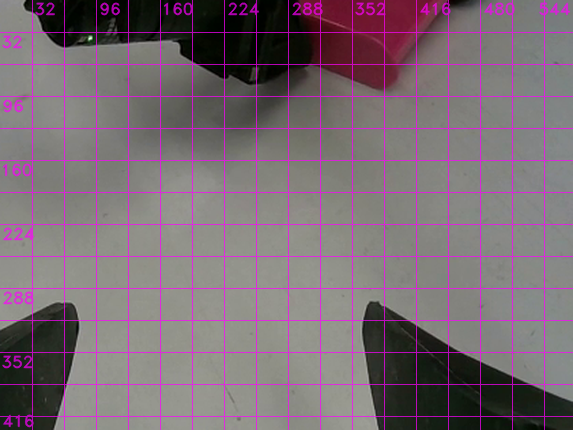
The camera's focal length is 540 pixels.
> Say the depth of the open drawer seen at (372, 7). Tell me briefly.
18.4 inches.
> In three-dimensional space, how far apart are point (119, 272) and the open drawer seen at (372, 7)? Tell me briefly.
Looks like 11.9 inches.
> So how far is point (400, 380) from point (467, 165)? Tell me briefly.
Roughly 11.4 inches in a straight line.
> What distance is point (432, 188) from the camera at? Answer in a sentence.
I'd estimate 14.7 inches.
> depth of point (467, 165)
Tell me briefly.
Maybe 15.0 inches.
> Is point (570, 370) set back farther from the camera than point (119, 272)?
no
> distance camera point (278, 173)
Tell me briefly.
Depth: 15.5 inches.
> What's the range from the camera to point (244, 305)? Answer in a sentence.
The camera is 13.3 inches from point (244, 305).
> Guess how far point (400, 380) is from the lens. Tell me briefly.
Roughly 4.6 inches from the viewpoint.
